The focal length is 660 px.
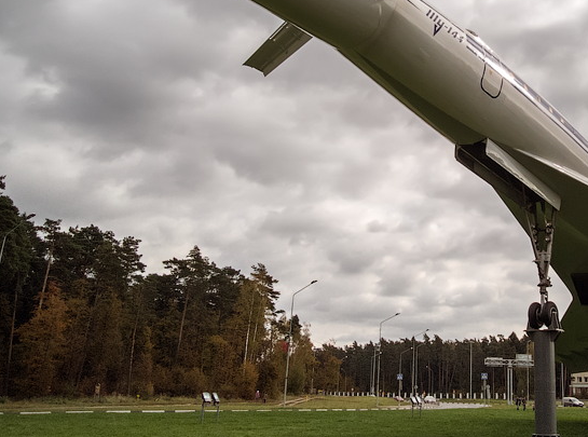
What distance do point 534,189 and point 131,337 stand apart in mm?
43068

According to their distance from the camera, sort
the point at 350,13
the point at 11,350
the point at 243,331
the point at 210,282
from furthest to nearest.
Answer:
the point at 210,282 > the point at 243,331 > the point at 11,350 > the point at 350,13

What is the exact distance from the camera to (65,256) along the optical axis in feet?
181

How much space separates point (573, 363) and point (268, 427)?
1025cm

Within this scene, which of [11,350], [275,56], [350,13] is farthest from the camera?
[11,350]

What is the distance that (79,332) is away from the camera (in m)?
48.6

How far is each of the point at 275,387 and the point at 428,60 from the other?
5065 centimetres

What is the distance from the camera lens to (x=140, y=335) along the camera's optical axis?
53.4 metres

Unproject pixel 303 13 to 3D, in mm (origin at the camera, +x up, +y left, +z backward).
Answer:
(3008, -175, -9619)

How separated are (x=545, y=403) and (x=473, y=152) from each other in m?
4.74

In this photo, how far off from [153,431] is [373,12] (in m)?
11.9

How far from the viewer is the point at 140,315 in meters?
54.5

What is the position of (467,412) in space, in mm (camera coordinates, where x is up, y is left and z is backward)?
(-8595, -7880, -29675)

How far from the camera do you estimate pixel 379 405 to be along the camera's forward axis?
54581 millimetres

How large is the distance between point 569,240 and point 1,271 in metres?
41.1

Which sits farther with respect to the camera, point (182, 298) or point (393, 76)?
point (182, 298)

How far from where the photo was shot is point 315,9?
9.58 metres

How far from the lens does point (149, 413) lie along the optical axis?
27.9m

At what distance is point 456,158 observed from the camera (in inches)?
513

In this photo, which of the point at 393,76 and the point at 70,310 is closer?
the point at 393,76

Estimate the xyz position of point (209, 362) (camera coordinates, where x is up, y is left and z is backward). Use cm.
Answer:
(-1078, 586, -5548)

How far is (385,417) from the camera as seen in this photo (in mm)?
23842

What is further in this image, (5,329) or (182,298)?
(182,298)
